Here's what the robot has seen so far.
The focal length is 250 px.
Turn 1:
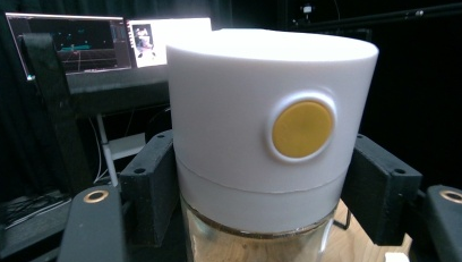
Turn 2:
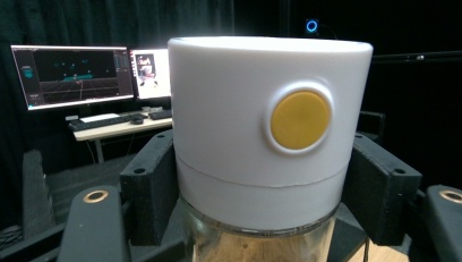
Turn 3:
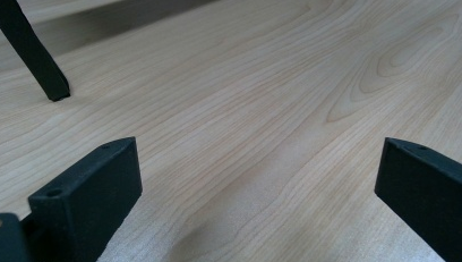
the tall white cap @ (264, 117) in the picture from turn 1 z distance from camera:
2 inches
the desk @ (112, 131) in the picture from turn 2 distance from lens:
49 inches
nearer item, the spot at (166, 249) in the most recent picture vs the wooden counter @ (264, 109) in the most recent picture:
the spot at (166, 249) in the most recent picture
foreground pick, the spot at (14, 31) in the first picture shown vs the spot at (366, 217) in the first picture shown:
the spot at (366, 217) in the first picture shown
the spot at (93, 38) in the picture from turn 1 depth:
57 inches
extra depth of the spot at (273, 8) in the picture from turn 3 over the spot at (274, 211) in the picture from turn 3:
7 inches
